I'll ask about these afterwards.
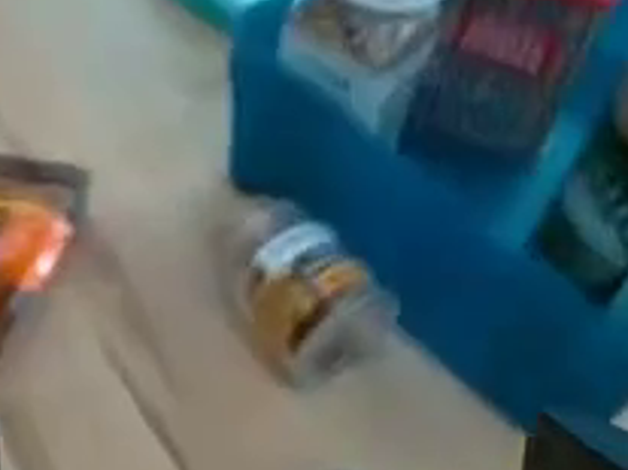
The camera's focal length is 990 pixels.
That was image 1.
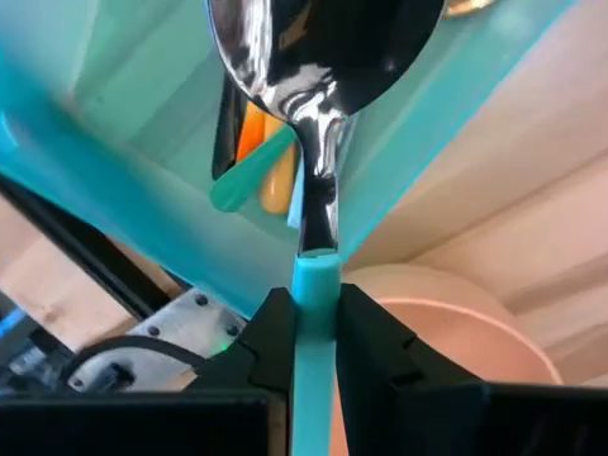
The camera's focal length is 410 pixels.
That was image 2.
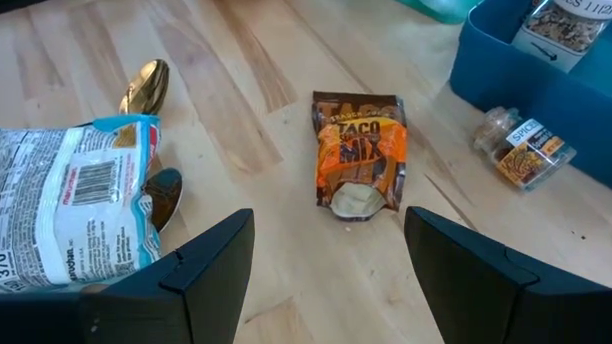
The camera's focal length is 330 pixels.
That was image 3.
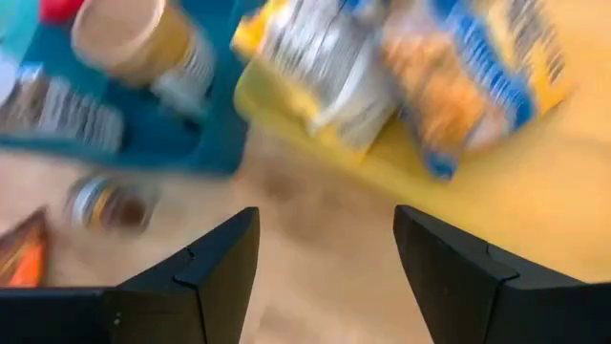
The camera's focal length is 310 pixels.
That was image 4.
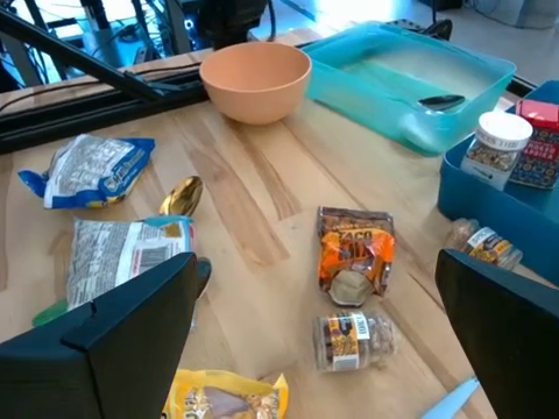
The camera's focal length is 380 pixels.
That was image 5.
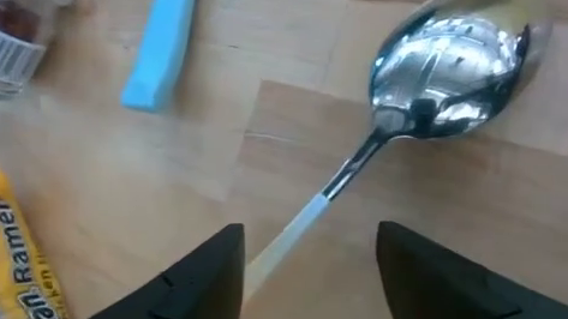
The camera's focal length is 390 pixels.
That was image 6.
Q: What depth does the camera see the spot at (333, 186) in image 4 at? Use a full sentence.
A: In camera coordinates, the spot at (333, 186) in image 4 has a depth of 228 millimetres.
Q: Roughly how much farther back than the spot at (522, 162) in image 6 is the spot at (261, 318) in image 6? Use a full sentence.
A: Behind the spot at (522, 162) in image 6, at a greater camera distance, sits the spot at (261, 318) in image 6, by 23 millimetres.
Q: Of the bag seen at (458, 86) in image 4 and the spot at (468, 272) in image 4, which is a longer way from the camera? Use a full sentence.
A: Comparing the spot at (468, 272) in image 4 and the bag seen at (458, 86) in image 4, the more distant object is the bag seen at (458, 86) in image 4.
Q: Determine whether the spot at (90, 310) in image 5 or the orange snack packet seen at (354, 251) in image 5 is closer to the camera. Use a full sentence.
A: Measured from the camera, the closer of the spot at (90, 310) in image 5 and the orange snack packet seen at (354, 251) in image 5 is the spot at (90, 310) in image 5.
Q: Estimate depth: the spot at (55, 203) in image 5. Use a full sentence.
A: The spot at (55, 203) in image 5 has a depth from the camera of 386 millimetres.
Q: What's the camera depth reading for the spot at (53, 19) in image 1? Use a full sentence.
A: From the lens, the spot at (53, 19) in image 1 is about 437 millimetres away.
